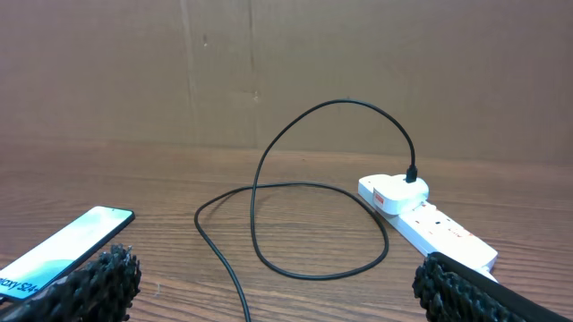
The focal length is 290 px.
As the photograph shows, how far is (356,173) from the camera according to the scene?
0.539 metres

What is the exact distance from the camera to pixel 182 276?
1.072 feet

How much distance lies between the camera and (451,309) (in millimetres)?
82

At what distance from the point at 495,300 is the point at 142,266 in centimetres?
36.3

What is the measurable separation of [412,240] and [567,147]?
1.443 feet

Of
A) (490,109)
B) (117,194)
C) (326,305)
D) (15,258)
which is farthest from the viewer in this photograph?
(490,109)

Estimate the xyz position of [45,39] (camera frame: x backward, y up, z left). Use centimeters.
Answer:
(-64.3, 26.8, 53.4)

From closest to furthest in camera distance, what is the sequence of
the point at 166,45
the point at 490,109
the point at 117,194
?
the point at 117,194 → the point at 490,109 → the point at 166,45

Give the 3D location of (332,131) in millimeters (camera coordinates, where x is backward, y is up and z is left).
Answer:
(-616, 59, -103)

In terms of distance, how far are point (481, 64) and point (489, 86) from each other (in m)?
0.044

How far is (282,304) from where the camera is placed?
291mm

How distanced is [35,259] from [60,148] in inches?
17.16

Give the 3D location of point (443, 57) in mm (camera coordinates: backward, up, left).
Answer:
(-525, 186, -291)

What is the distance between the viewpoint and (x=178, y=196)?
1.579ft

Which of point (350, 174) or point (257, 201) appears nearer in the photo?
point (257, 201)

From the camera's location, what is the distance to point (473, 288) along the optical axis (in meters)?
0.072

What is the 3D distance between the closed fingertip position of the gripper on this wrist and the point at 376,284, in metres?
0.257

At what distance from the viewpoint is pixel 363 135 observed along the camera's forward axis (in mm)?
607

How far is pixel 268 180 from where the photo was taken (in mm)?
525

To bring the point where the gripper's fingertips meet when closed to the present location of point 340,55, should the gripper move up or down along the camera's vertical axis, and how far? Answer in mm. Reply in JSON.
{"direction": "up", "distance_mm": 233}

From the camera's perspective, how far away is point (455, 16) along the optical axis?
1.626ft

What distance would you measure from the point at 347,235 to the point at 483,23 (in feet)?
1.431

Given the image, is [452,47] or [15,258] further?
[452,47]

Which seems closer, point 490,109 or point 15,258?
point 15,258

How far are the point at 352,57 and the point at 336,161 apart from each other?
0.203 meters

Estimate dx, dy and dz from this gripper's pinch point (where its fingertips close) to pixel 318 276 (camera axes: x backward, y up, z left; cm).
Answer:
(-22.6, -9.5, -3.8)

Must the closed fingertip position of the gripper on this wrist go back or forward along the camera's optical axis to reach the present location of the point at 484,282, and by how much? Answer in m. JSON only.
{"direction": "back", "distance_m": 0.024}
